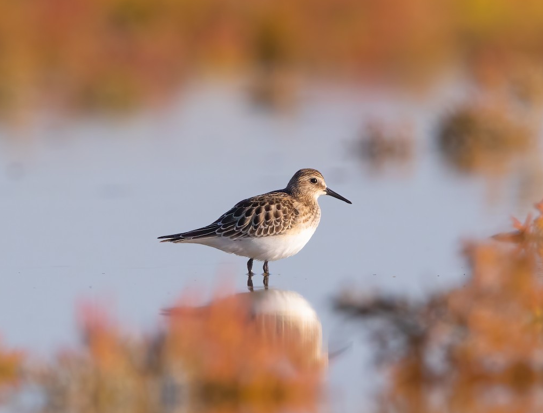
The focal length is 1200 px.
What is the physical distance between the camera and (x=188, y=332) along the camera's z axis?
706 cm

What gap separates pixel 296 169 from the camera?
59.3ft

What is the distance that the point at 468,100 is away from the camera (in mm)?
20727

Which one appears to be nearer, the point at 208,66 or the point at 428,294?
the point at 428,294

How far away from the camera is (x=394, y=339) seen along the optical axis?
7617 millimetres

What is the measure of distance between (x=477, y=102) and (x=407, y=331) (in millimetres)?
12969

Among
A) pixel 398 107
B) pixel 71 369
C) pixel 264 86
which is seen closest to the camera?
pixel 71 369

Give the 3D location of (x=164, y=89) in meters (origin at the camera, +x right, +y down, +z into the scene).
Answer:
(-2.74, -2.99, 30.70)

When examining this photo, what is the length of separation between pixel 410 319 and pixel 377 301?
261 mm

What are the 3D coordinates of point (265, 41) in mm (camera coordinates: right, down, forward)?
(-174, -5067, 36870)

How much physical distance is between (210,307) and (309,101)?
814 inches

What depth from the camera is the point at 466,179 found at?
666 inches

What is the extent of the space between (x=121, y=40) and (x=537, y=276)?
28.5 meters

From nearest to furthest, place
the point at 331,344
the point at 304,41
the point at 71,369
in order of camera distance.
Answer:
the point at 71,369 → the point at 331,344 → the point at 304,41

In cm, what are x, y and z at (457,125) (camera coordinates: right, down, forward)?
(315, -138, 2032)

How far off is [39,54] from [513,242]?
26.9 m

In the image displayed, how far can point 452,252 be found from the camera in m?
11.8

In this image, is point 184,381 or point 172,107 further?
point 172,107

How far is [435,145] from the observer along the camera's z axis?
67.3 ft

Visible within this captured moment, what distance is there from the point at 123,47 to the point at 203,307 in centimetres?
2837

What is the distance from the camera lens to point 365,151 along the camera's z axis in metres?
19.7

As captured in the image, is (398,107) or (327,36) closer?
(398,107)

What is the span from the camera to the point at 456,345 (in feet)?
24.2
